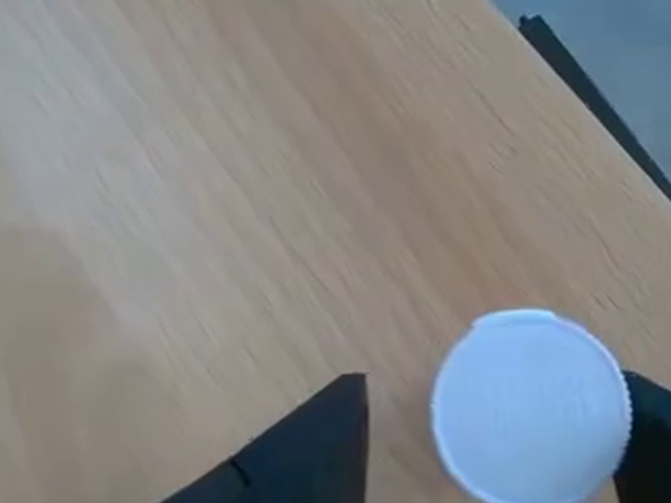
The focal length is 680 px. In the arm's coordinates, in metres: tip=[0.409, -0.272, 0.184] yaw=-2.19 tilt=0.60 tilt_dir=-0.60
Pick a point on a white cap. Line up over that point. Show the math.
White cap: pixel (532, 408)
Spot straight below the gripper: (499, 398)
Gap right in the image ≈ 0.002 m
Gap up in the image ≈ -0.003 m
Image right, in the arm's axes = (cos(yaw), sin(yaw)) = (cos(-2.19), sin(-2.19)) = (-0.580, -0.814)
Image up, in the arm's axes = (-sin(yaw), cos(yaw)) = (0.814, -0.580)
Move = gap right × image right + gap up × image up = 0.002 × (-0.580, -0.814) + (-0.003) × (0.814, -0.580) = (-0.004, 0.000) m
Goal = tip + move = (0.409, -0.272) + (-0.004, 0.000) = (0.405, -0.272) m
Distance to move = √((-0.004)² + 0.000²) = 0.004 m
Lined up before moving (within 0.02 m)? 0.004 < 0.02, so yes
